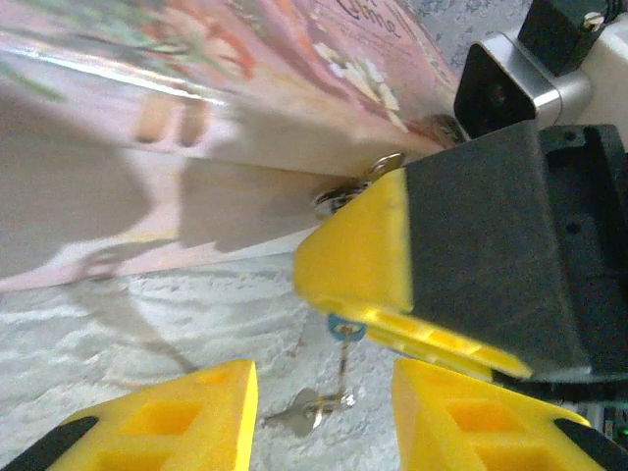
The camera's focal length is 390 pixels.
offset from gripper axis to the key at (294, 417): 1 cm left / 5 cm down
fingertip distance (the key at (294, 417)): 6 cm
